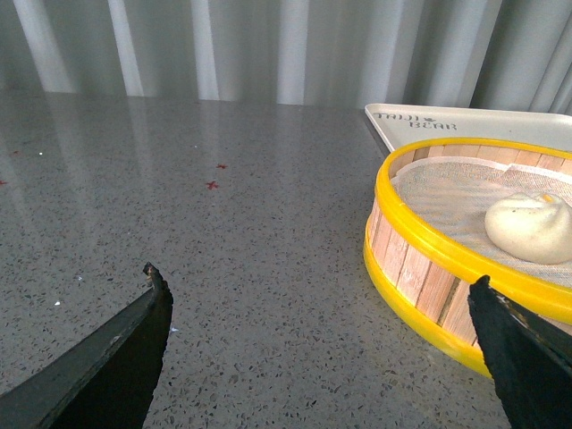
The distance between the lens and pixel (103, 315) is 22 cm.
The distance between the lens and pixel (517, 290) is 17 cm.
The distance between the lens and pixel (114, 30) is 60 cm.
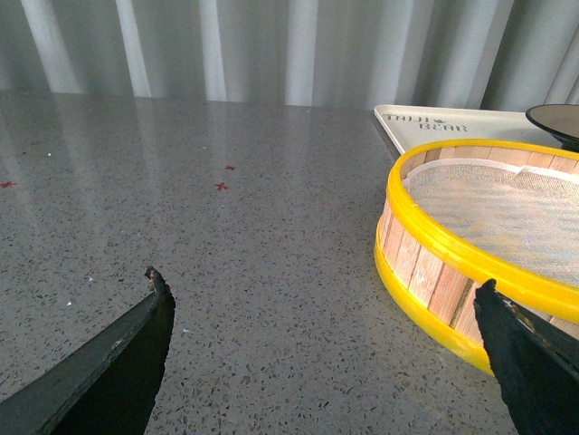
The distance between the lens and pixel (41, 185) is 37 cm.
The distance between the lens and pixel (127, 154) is 45 cm.
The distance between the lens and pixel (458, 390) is 19 cm.
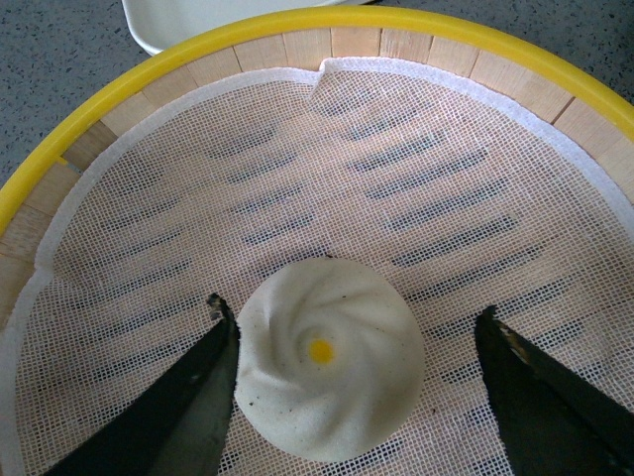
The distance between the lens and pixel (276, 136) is 16 cm.
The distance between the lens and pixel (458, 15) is 21 cm.
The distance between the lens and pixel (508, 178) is 14 cm.
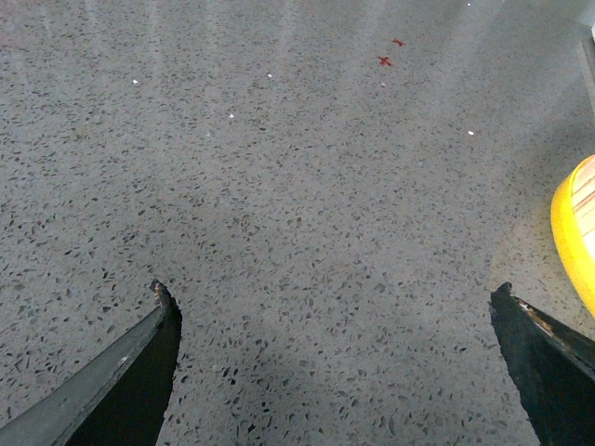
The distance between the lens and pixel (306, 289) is 17 cm.
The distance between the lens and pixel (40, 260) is 15 cm.
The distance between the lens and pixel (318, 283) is 17 cm.
